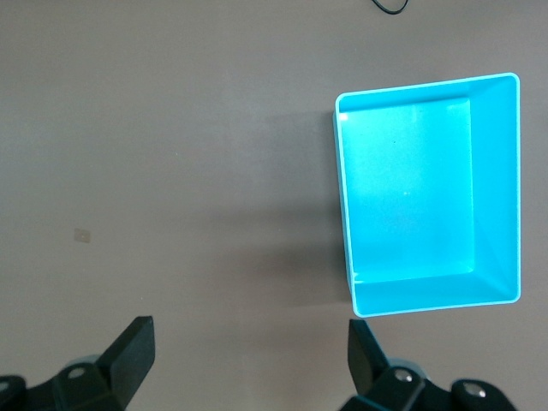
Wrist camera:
Guess how far the blue box at (x=497, y=184) is from the lens. It's about 487 mm away.
What depth does the camera see the point at (x=145, y=117) at? It's about 551 mm away.
Range to the point at (x=477, y=209)? Close to 542 mm.
